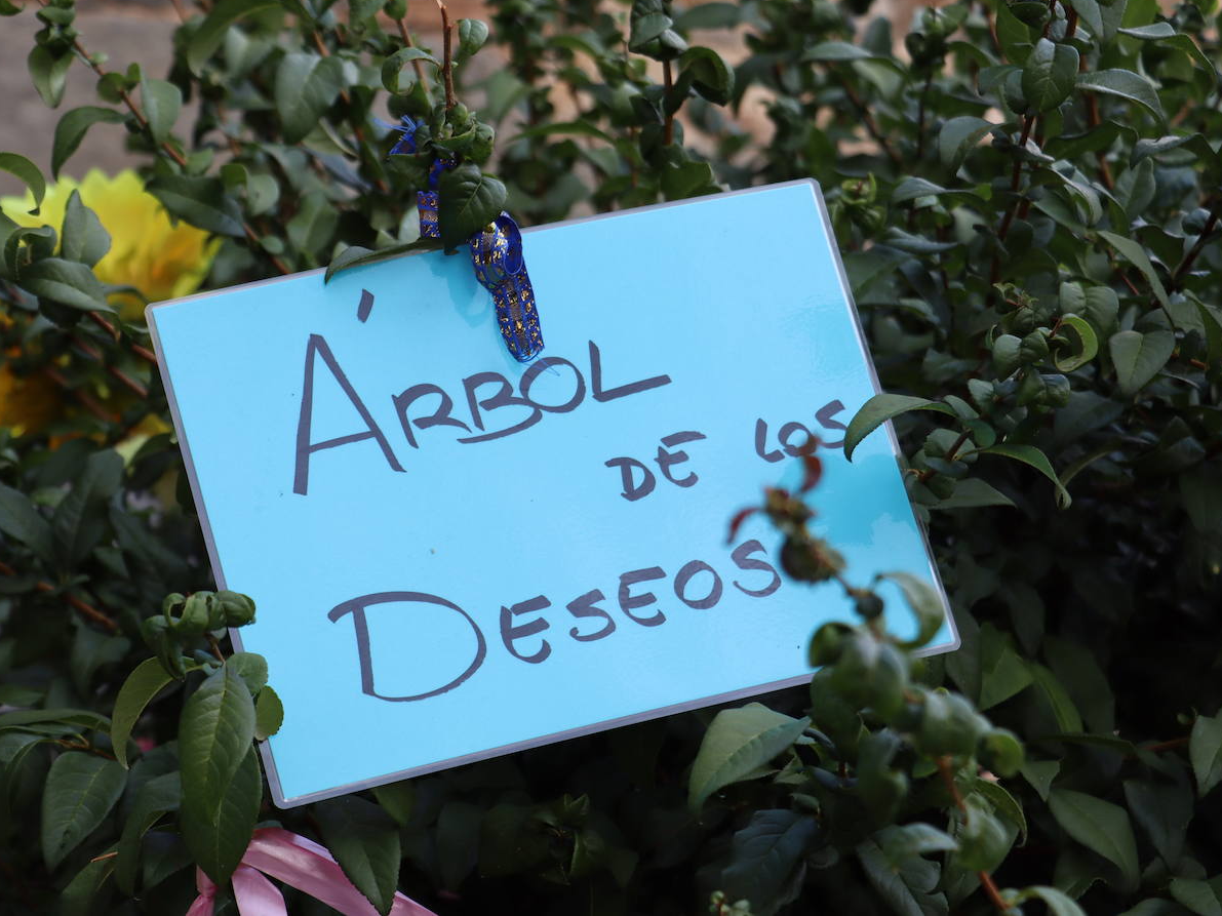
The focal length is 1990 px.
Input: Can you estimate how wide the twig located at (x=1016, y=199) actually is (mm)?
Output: roughly 3 mm
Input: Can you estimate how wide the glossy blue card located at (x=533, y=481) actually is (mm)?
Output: roughly 212 mm
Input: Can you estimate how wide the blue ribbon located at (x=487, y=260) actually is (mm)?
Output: roughly 17 mm
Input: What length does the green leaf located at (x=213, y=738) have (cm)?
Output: That's around 5.3 cm.
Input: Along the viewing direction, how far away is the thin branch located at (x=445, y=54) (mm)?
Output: Close to 593 mm.
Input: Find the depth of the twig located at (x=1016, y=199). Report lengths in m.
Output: The twig located at (x=1016, y=199) sits about 0.659 m away.
